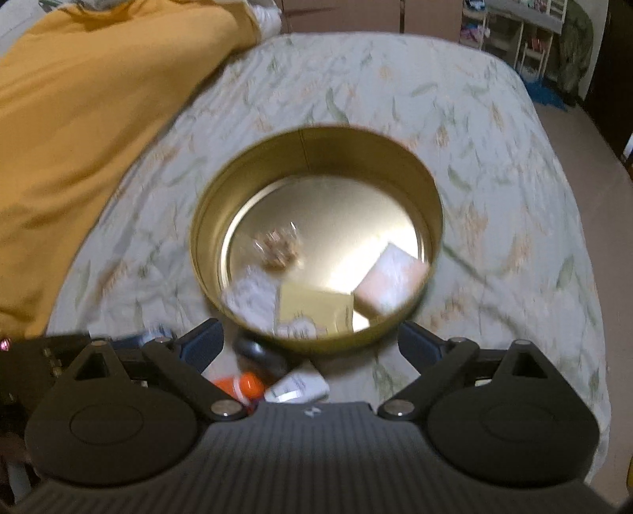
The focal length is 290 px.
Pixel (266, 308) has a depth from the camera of thirty centimetres.
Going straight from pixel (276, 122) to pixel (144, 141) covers twenty-seven centimetres.
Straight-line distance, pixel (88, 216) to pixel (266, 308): thirty-eight centimetres.
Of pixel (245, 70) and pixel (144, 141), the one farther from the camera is pixel (245, 70).
